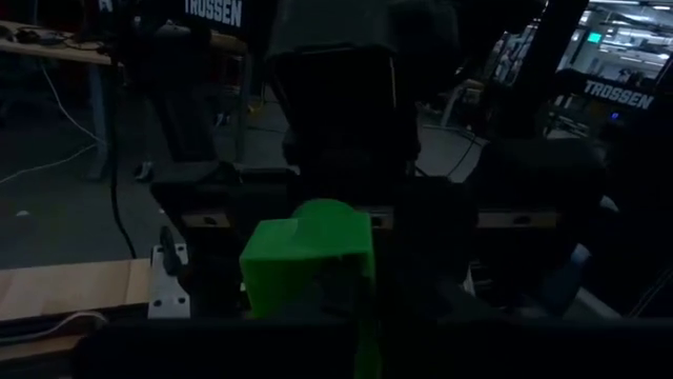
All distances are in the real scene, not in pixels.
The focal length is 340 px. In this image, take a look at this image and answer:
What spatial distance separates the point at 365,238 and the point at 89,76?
9.031 ft

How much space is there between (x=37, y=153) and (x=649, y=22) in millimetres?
5206

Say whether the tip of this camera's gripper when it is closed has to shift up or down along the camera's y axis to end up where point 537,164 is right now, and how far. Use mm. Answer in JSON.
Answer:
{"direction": "up", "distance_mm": 29}

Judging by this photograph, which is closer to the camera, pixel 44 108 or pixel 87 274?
pixel 87 274

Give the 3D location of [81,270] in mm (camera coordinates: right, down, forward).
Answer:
(-372, 112, 487)

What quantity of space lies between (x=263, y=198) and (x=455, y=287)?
0.289 feet

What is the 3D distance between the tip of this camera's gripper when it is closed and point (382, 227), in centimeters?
3.9

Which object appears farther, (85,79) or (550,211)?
(85,79)

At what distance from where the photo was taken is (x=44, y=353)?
371 millimetres

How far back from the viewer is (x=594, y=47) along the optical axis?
11.301 ft

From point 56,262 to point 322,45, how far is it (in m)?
1.99

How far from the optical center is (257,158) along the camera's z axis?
289.2 cm

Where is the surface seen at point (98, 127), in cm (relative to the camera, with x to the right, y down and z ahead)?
(-164.3, -44.1, 230.3)

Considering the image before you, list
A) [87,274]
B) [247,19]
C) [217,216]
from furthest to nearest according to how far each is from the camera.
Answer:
1. [87,274]
2. [247,19]
3. [217,216]

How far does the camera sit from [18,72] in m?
2.68

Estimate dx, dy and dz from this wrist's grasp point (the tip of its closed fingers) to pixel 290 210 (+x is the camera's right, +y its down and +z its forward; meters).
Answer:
(-0.029, -0.012, 0.027)

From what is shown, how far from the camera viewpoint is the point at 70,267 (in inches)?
19.12

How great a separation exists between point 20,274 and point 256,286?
0.56 metres

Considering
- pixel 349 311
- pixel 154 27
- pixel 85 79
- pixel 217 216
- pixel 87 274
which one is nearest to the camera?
pixel 349 311

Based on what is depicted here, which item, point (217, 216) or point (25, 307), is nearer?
point (217, 216)

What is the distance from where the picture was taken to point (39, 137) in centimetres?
249.7

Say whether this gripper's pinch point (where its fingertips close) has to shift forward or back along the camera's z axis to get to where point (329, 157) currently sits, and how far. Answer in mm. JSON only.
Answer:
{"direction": "forward", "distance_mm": 39}

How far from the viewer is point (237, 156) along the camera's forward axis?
9.321 ft

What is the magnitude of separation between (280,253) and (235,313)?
37.4 cm

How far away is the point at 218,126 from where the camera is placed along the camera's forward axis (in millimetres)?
3238

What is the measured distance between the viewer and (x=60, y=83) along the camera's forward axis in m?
2.52

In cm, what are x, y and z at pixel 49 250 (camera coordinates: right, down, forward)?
(-139.0, 27.5, 162.0)
